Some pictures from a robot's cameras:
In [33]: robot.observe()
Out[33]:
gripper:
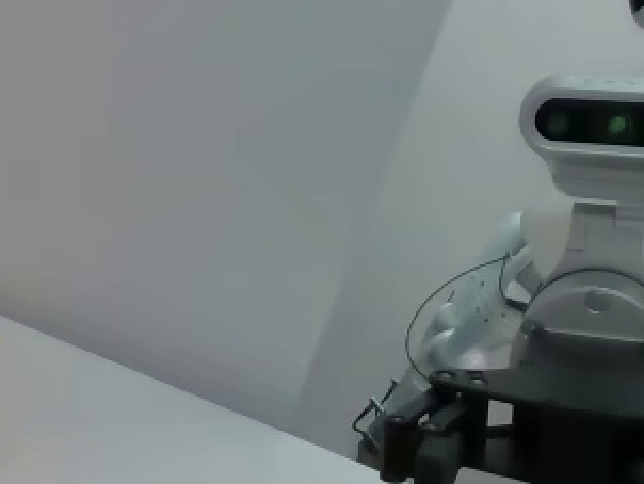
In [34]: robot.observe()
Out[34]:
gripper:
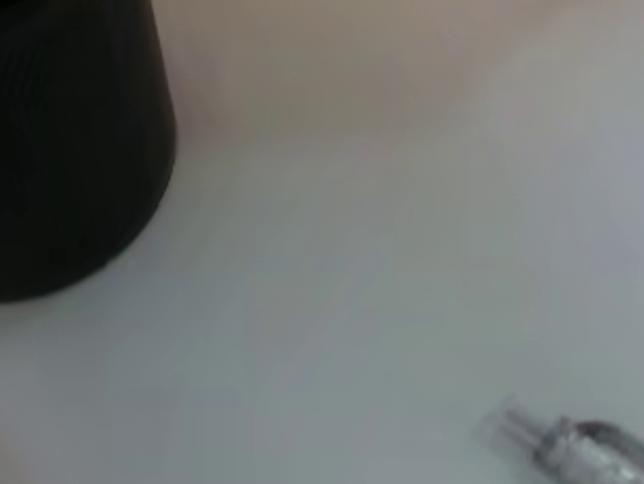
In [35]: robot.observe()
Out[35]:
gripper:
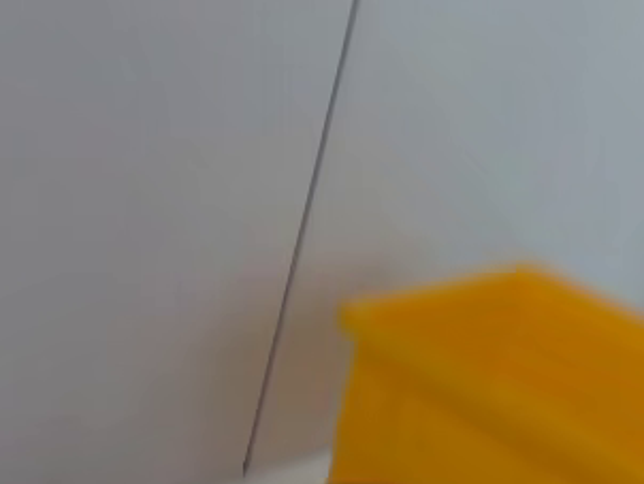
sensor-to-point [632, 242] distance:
835 mm.
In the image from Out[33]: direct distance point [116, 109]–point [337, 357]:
1780 mm.
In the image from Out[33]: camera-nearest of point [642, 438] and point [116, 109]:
Point [642, 438].
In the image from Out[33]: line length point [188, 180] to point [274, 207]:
60 mm.
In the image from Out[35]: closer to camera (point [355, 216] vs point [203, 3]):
Point [203, 3].
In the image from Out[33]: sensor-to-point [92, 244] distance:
871 mm.
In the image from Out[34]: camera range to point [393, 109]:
305 mm.
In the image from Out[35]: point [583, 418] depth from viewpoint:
594 mm.
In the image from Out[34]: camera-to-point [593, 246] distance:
293 mm.
